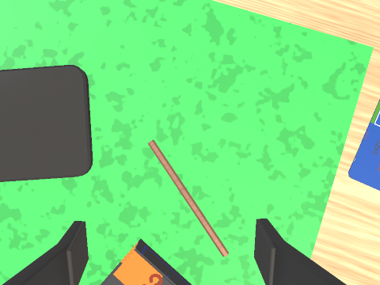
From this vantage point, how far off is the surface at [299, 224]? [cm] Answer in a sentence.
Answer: The depth is 20.8 centimetres.
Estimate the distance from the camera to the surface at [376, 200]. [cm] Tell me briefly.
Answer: Close to 21.0 centimetres.
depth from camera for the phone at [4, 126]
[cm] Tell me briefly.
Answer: Depth: 19.8 centimetres.
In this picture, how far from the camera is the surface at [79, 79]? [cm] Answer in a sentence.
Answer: The depth is 20.0 centimetres.
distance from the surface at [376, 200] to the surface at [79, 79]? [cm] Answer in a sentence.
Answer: My estimate is 19.6 centimetres.
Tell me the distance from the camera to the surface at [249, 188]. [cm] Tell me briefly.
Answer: Somewhere near 20.8 centimetres.
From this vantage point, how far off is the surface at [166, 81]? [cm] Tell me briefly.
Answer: Roughly 21.0 centimetres from the viewpoint.
